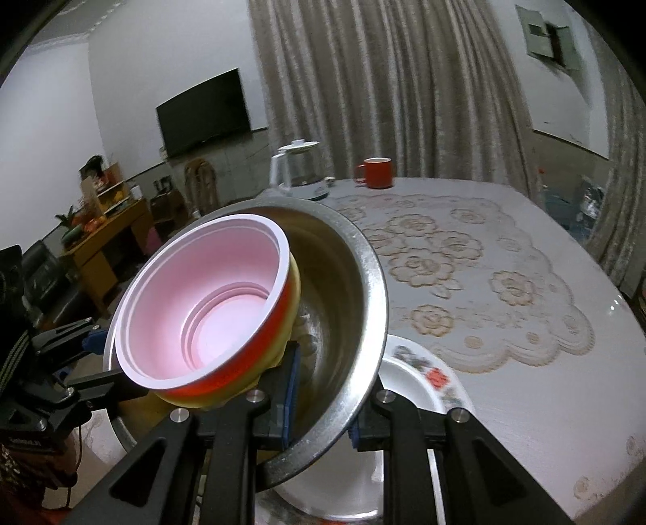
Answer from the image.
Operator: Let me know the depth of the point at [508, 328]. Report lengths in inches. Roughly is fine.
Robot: 9
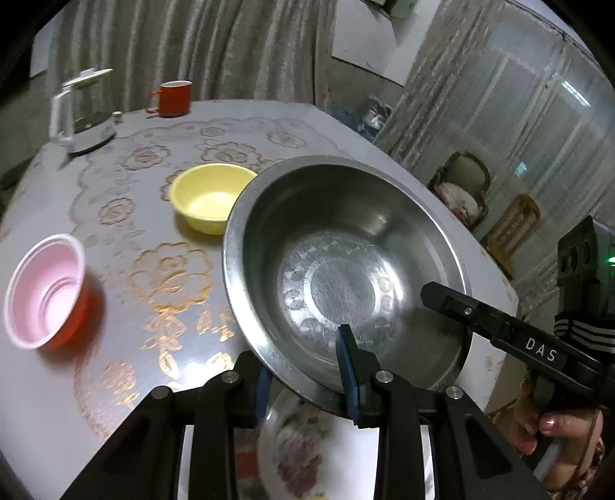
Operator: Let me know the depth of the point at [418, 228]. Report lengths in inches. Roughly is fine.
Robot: 7
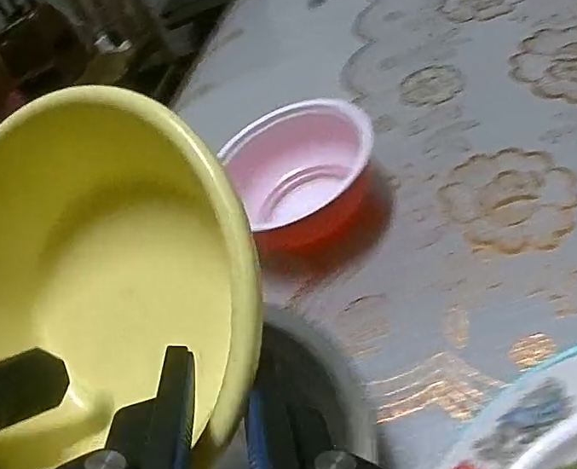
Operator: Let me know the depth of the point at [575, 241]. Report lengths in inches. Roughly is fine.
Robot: 10
